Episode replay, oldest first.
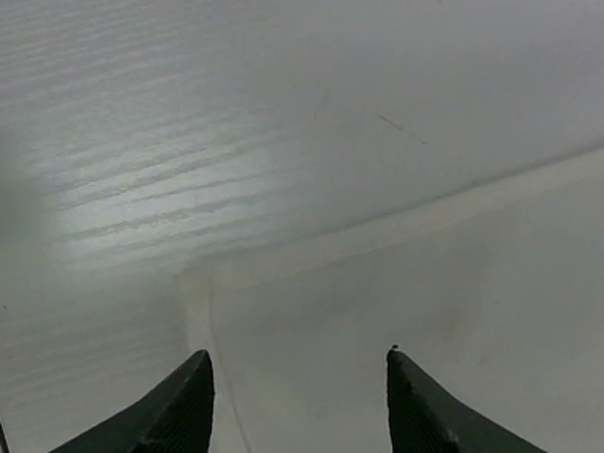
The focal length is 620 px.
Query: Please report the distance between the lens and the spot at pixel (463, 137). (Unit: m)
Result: About 0.222 m.
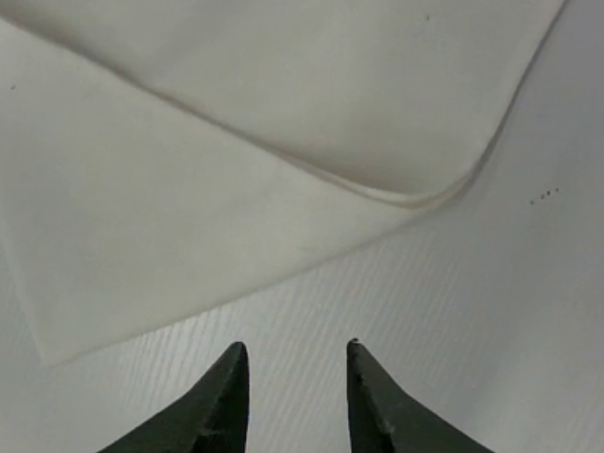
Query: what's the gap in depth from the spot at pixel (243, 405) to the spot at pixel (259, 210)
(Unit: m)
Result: About 0.181 m.
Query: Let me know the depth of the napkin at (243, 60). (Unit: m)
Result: About 0.311 m.
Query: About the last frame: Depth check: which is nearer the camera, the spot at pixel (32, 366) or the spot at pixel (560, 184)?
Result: The spot at pixel (560, 184).
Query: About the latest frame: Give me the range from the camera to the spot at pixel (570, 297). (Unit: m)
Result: About 0.284 m.
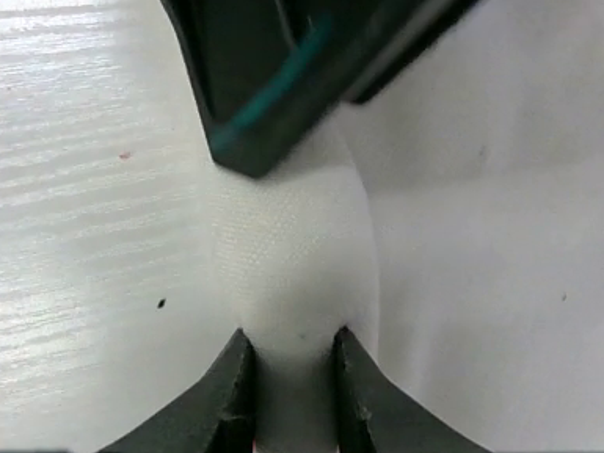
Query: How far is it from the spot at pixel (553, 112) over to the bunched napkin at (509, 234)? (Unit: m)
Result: About 0.035 m.
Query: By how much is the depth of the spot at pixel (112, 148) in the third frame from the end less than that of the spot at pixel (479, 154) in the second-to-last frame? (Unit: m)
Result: 0.078 m.
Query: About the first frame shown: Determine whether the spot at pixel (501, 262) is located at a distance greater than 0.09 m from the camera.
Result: Yes.
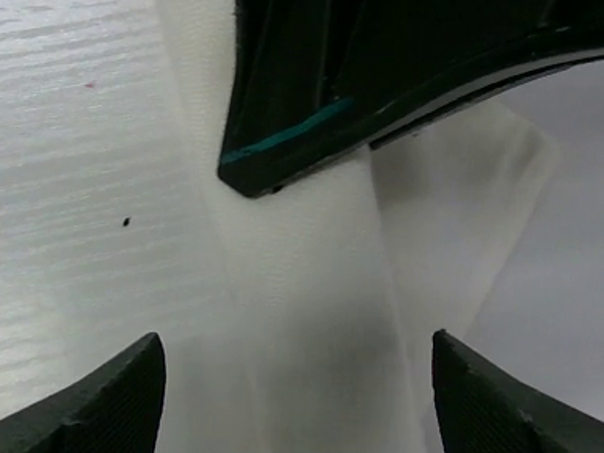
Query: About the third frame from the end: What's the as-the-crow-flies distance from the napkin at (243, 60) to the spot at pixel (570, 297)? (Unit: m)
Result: About 0.195 m.
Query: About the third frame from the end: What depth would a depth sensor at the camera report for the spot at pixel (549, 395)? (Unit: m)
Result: About 0.289 m.
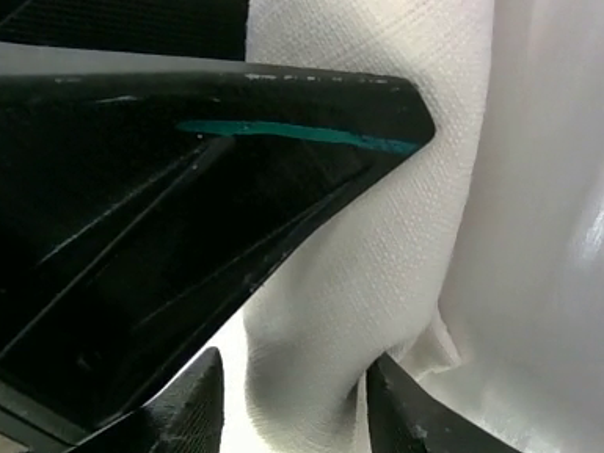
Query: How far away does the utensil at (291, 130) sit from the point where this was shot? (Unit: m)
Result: About 0.101 m.
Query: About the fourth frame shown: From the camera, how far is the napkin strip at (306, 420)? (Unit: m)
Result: About 0.177 m.
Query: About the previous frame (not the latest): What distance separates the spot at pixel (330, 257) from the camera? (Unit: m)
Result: About 0.175 m.
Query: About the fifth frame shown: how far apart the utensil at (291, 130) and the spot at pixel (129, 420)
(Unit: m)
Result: About 0.054 m.
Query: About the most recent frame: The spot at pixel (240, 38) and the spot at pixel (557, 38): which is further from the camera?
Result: The spot at pixel (240, 38).
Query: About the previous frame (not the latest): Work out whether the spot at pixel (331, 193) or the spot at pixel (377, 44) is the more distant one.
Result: The spot at pixel (331, 193).
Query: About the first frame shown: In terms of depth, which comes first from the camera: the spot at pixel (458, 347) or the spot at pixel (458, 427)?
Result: The spot at pixel (458, 427).
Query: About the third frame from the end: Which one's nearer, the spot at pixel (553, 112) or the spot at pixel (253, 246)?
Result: The spot at pixel (253, 246).
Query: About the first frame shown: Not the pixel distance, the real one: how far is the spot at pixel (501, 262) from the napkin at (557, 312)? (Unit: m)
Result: About 0.028 m.
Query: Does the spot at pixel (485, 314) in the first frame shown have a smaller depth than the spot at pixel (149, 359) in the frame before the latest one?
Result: No.
